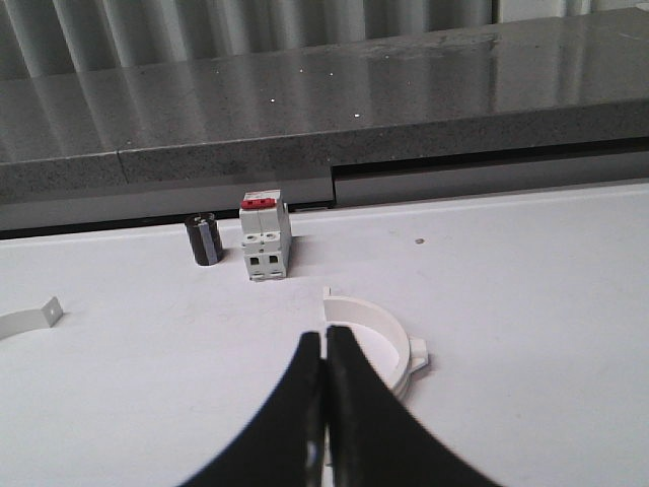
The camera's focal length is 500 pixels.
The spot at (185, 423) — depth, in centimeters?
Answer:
33.0 cm
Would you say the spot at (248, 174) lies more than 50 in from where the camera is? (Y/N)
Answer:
N
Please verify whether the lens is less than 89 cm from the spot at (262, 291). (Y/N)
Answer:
Y
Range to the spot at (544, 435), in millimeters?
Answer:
290 mm
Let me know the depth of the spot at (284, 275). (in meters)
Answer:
0.465 m
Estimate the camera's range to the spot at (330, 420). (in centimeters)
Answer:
9.5 cm
